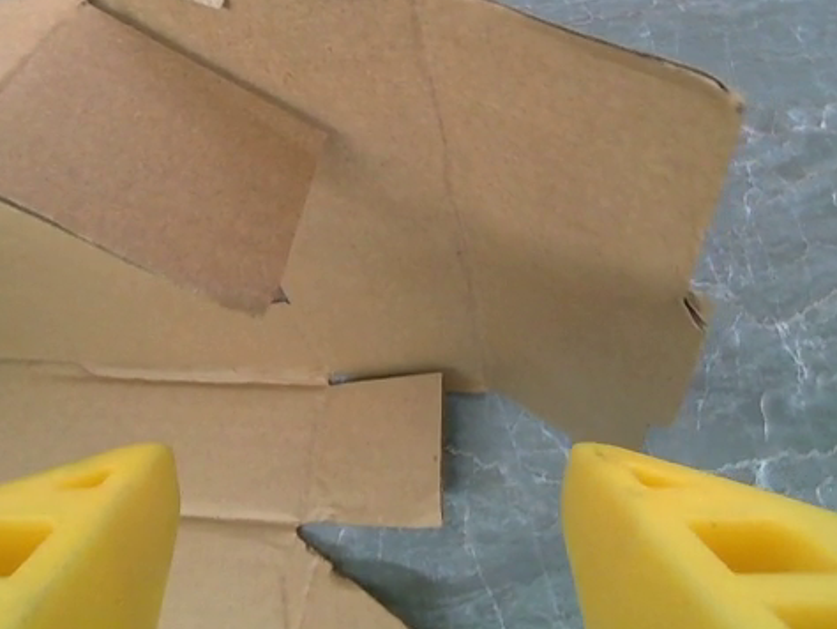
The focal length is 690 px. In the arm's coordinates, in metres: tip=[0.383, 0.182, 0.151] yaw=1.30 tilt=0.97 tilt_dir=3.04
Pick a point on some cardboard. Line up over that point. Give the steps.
Cardboard: pixel (103, 218)
Where the gripper would land: (474, 538)
Error right in the image ≈ -0.035 m
Error up in the image ≈ 0.034 m
Image right, in the arm's axes = (cos(yaw), sin(yaw)) = (cos(1.30), sin(1.30)) = (0.267, 0.964)
Image up, in the arm's axes = (-sin(yaw), cos(yaw)) = (-0.964, 0.267)
Move = error right × image right + error up × image up = -0.035 × (0.267, 0.964) + 0.034 × (-0.964, 0.267) = (-0.042, -0.025) m
Goal = tip + move = (0.383, 0.182) + (-0.042, -0.025) = (0.341, 0.157) m
Distance to move = √((-0.042)² + (-0.025)²) = 0.049 m
Already lined up (within 0.02 m)? 0.049 ≥ 0.02, so no
